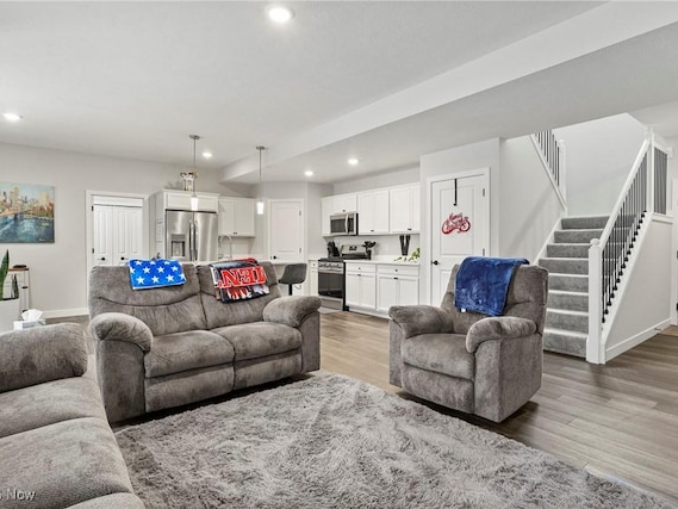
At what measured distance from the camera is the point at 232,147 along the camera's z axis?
240 inches

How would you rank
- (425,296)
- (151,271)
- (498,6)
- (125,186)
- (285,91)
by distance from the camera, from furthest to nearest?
(125,186) → (425,296) → (285,91) → (151,271) → (498,6)

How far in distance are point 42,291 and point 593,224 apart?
8.10m

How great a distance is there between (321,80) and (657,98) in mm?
2895

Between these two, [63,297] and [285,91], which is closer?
[285,91]

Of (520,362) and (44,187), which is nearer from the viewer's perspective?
(520,362)

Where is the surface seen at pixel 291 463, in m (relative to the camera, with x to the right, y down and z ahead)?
(-0.24, 1.04, 2.03)

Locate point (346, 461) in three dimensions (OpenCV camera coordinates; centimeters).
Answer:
(4, 104, 202)

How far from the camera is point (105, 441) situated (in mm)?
1340

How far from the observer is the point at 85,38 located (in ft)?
9.75

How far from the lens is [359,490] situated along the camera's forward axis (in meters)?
1.79

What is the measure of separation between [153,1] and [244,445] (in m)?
2.70

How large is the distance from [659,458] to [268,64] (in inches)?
146

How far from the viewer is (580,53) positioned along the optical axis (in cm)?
262

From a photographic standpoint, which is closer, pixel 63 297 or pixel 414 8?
pixel 414 8

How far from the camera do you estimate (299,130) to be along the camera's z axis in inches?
208

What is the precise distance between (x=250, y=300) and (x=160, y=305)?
2.44ft

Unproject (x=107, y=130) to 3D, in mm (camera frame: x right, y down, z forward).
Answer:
(-2939, -1579, 5220)

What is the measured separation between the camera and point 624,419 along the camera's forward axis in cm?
254

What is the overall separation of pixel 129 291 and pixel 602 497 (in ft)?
10.5

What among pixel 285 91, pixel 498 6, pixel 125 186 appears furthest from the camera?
pixel 125 186

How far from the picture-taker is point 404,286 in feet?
19.5

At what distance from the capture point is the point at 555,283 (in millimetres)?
4809
